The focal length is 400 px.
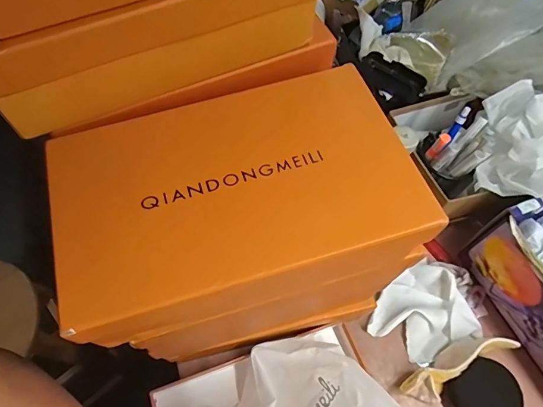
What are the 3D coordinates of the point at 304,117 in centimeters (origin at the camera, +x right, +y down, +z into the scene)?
(3.0, -8.5, 39.4)

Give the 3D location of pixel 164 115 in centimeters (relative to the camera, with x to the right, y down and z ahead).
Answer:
(-9.8, -8.0, 34.8)

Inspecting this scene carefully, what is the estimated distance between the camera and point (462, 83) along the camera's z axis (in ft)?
2.355

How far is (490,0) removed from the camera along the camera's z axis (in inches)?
26.45

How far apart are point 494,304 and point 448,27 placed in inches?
18.48

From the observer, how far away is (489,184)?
599mm

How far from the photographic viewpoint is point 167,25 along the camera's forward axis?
0.302 metres

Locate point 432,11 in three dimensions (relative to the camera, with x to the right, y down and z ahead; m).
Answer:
(0.288, -0.352, 0.760)

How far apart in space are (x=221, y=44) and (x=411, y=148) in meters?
0.324

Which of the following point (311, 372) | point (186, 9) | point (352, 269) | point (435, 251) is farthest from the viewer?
point (435, 251)

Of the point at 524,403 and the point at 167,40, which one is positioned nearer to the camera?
the point at 167,40

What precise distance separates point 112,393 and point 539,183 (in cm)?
113.1

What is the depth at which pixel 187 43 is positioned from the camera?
1.075ft

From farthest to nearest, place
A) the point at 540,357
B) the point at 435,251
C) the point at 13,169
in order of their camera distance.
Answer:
the point at 13,169
the point at 435,251
the point at 540,357

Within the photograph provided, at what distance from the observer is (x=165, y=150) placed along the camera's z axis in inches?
14.41

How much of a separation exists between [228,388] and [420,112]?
1.826 ft

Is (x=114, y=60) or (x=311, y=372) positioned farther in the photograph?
(x=311, y=372)

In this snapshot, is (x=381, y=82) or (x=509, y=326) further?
(x=381, y=82)

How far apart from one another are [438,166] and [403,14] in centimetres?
30.4

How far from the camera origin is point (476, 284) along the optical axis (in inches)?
25.82

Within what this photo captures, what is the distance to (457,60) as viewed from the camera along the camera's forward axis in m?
0.694

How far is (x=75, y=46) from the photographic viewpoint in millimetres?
278

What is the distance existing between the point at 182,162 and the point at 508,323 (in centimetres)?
53.4
